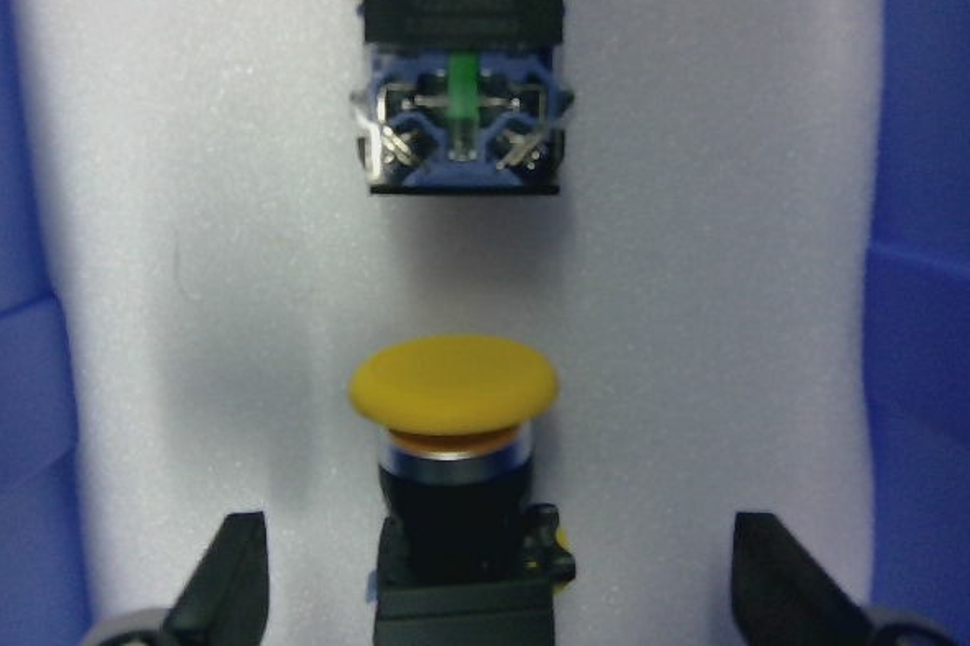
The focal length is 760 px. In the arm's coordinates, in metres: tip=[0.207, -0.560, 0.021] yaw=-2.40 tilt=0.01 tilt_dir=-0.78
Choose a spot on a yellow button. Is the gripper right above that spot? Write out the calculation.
Yellow button: at (434, 383)
Where the gripper would land: (507, 528)
Gap right in the picture ≈ -0.014 m
Gap up in the picture ≈ 0.037 m
Picture right, in the arm's axes = (cos(yaw), sin(yaw)) = (cos(-2.40), sin(-2.40)) = (-0.737, -0.675)
Picture up, in the arm's axes = (-sin(yaw), cos(yaw)) = (0.675, -0.737)
Move = gap right × picture right + gap up × picture up = -0.014 × (-0.737, -0.675) + 0.037 × (0.675, -0.737) = (0.035, -0.018) m
New position = tip + move = (0.207, -0.560) + (0.035, -0.018) = (0.242, -0.578) m
Distance to move = √(0.035² + (-0.018)²) = 0.039 m
Lined up (within 0.02 m)? 0.039 ≥ 0.02, so no
